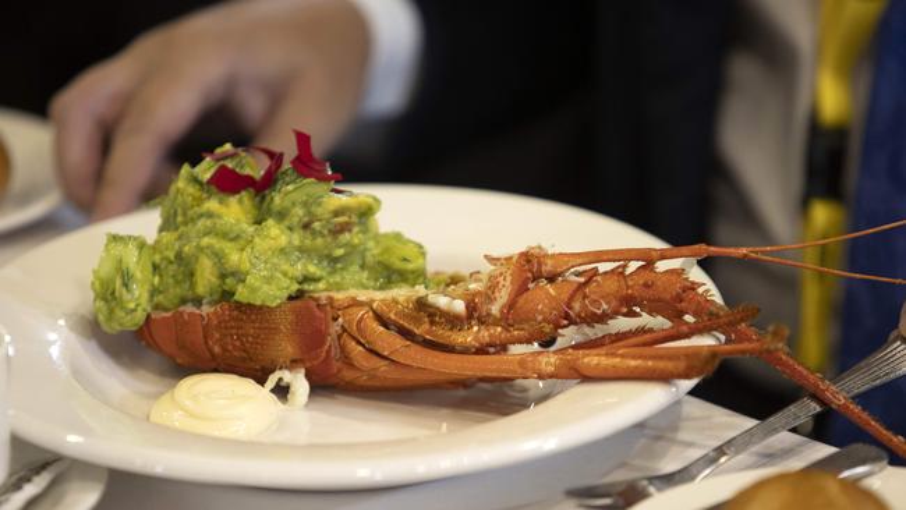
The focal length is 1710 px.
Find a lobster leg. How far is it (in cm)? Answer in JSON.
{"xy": [533, 361], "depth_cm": 59.2}
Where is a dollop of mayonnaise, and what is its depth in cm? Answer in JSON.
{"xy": [226, 404], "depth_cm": 60.6}
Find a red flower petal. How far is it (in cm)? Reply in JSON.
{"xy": [244, 180], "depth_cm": 64.6}
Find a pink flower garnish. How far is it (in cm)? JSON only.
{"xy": [272, 169], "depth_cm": 64.4}
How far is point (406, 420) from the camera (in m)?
0.616
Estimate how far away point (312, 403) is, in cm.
63.3
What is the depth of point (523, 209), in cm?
73.0
